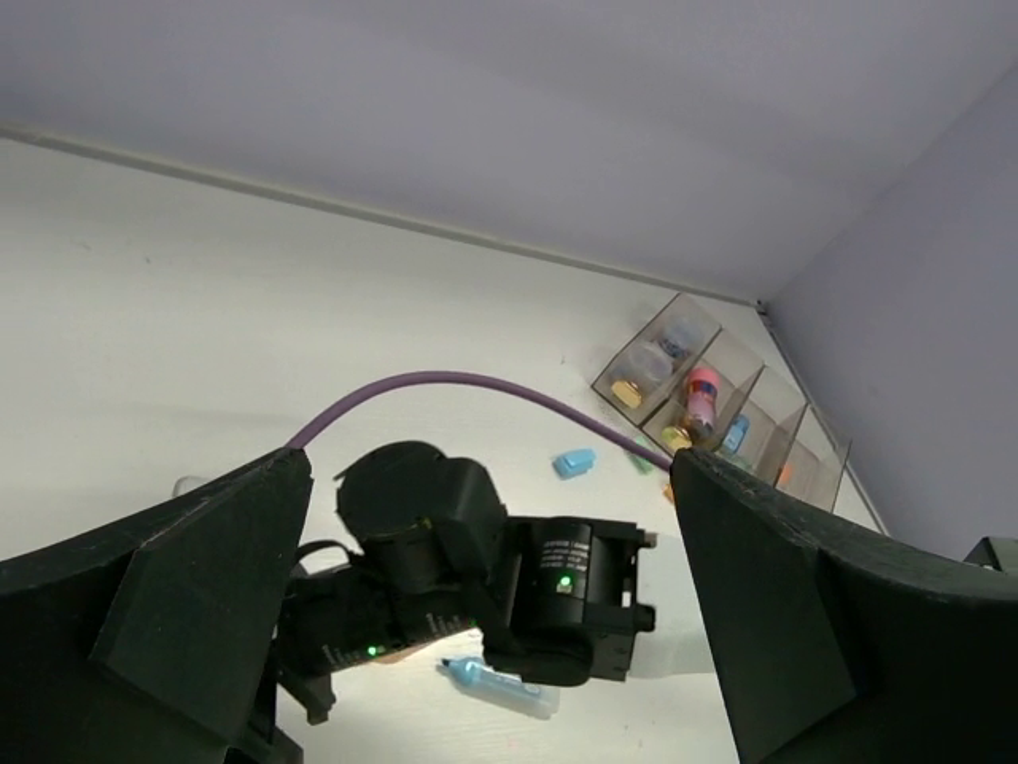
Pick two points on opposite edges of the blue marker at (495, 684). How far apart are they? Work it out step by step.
True size ≈ 10.2 cm
Edge pixels: (443, 664), (557, 708)
Apparent size = √((557 − 443)² + (708 − 664)²) = 122 px
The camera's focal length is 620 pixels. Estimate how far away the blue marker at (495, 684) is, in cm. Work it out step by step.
Depth = focal length × true size ÷ apparent size = 620 × 10.2 ÷ 122 = 51.8 cm
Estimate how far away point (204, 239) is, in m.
0.64
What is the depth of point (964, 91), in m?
0.83
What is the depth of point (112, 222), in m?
0.61
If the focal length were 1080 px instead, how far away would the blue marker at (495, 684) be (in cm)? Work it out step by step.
Depth = focal length × true size ÷ apparent size = 1080 × 10.2 ÷ 122 = 90.3 cm
